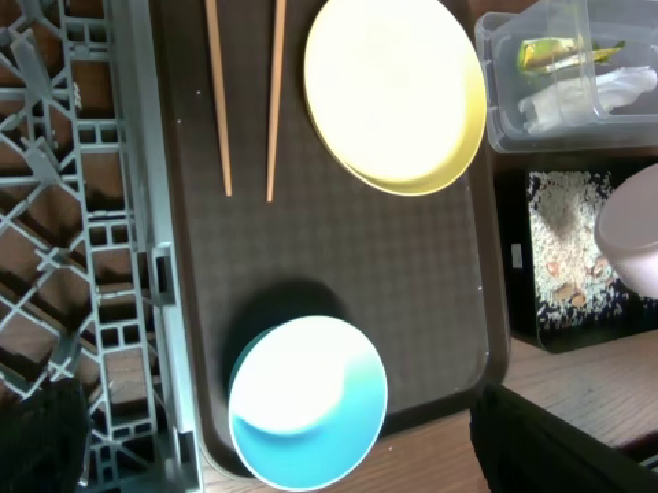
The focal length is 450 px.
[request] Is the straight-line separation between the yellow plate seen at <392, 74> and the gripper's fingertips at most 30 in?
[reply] Yes
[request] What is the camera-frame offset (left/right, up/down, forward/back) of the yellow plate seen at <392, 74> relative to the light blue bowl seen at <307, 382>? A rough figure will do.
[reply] 3 in right / 10 in up / 2 in forward
